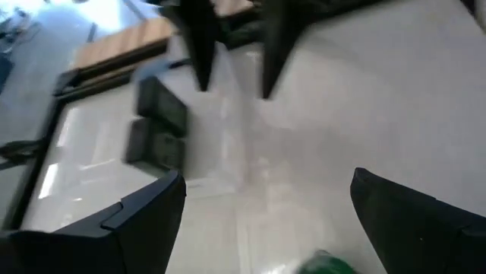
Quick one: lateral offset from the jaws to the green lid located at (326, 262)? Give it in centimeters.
right by 6.2 cm
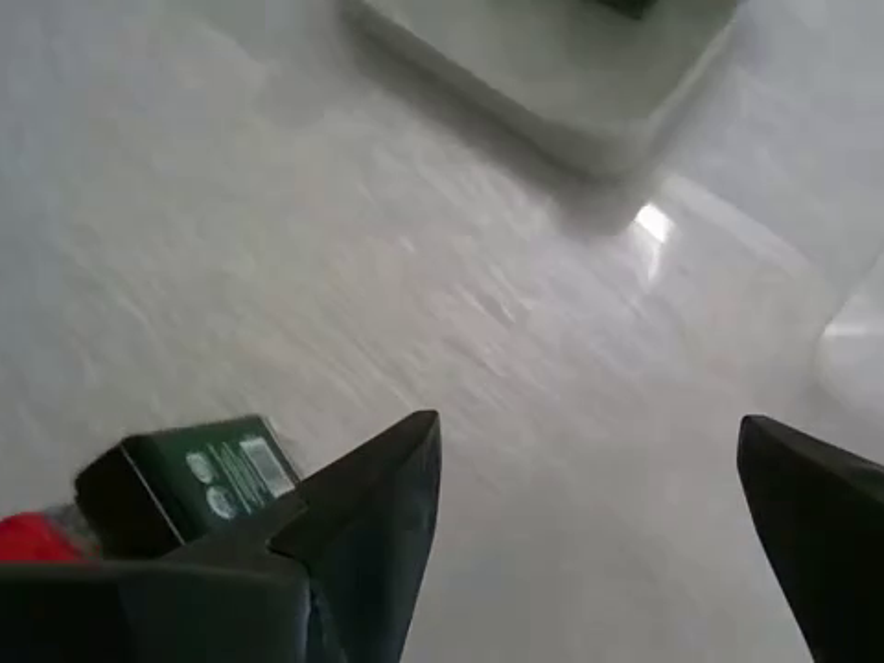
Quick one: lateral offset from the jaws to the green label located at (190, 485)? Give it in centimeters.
left by 13.8 cm
